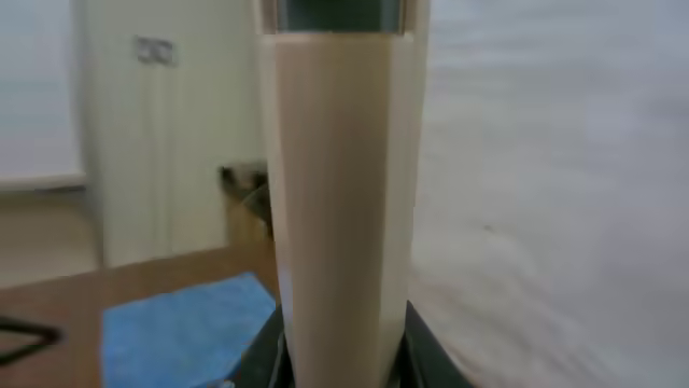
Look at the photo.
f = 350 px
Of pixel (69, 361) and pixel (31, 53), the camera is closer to pixel (69, 361).
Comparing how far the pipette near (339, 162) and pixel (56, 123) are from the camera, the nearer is the pipette near (339, 162).
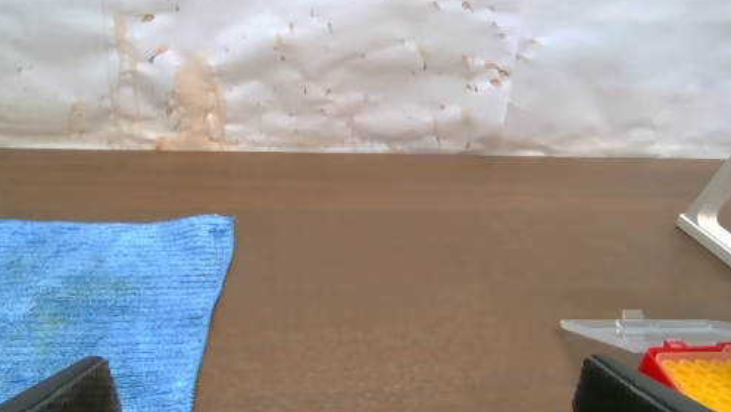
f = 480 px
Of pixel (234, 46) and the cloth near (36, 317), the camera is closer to the cloth near (36, 317).
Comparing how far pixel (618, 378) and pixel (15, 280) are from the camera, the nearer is pixel (618, 378).
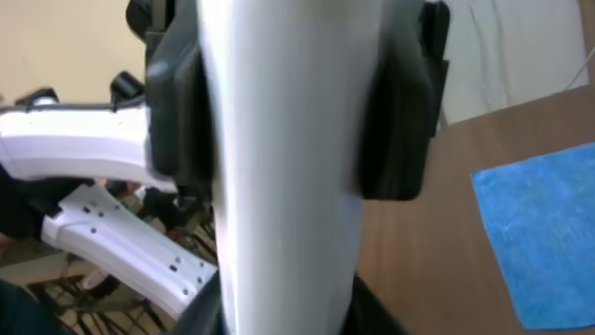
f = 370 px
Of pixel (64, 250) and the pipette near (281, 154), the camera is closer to the pipette near (281, 154).
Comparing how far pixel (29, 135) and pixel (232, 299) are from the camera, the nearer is pixel (232, 299).
